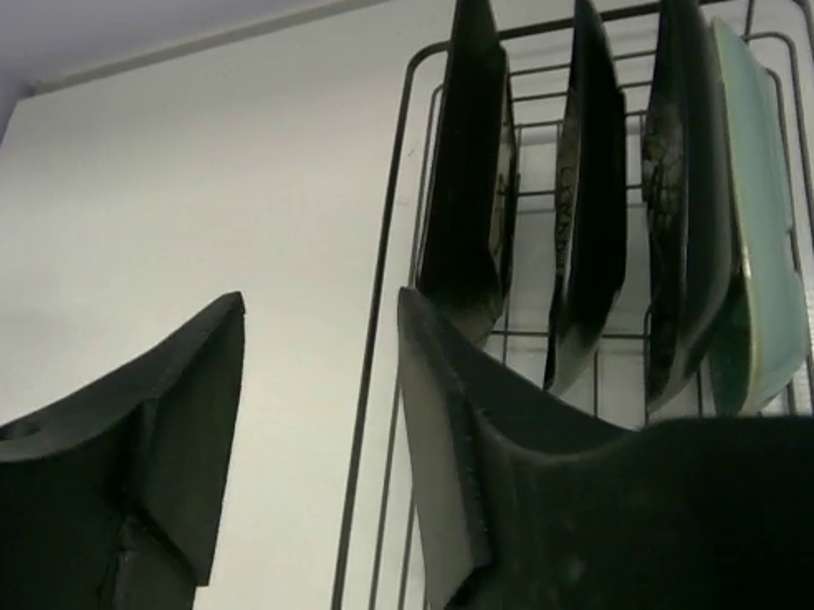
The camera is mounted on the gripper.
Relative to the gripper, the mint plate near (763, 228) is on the right.
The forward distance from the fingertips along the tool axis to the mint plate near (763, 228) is 3 inches.
